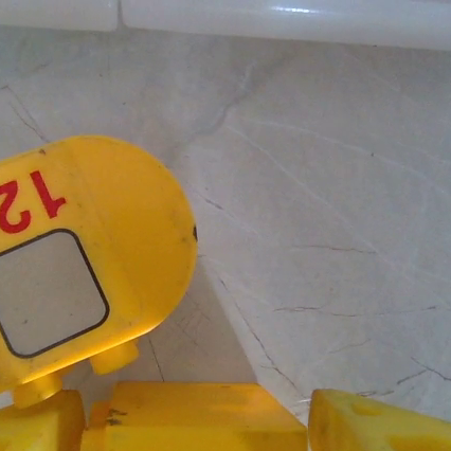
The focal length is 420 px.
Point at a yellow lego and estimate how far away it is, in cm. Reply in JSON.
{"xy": [193, 445], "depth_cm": 7.4}
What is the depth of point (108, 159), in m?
0.075
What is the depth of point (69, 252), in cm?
7.4
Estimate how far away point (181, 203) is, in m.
0.077
